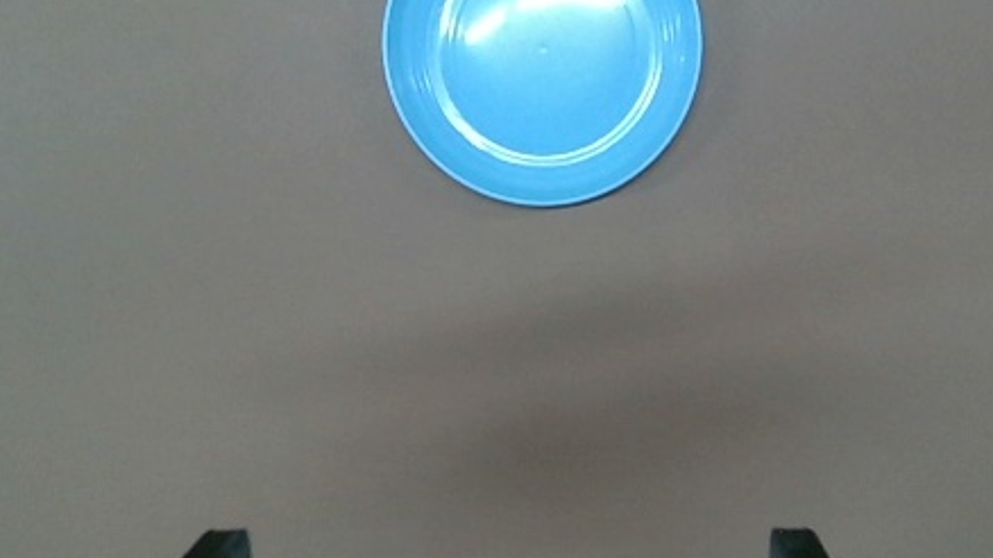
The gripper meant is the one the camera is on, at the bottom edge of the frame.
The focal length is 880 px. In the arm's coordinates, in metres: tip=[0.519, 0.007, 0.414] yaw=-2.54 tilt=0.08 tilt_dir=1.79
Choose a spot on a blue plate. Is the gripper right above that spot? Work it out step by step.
Blue plate: at (542, 44)
Going straight down, the gripper lands at: (572, 209)
Error right in the image: about -0.016 m
Error up in the image: about 0.107 m
Image right, in the arm's axes = (cos(yaw), sin(yaw)) = (cos(-2.54), sin(-2.54)) = (-0.824, -0.566)
Image up, in the arm's axes = (-sin(yaw), cos(yaw)) = (0.566, -0.824)
Move = error right * image right + error up * image up = -0.016 * (-0.824, -0.566) + 0.107 * (0.566, -0.824) = (0.074, -0.079) m
New position = tip + move = (0.519, 0.007) + (0.074, -0.079) = (0.593, -0.072) m
Distance to move = sqrt(0.074^2 + (-0.079)^2) = 0.108 m
Lined up (within 0.02 m)? 0.108 >= 0.02, so no
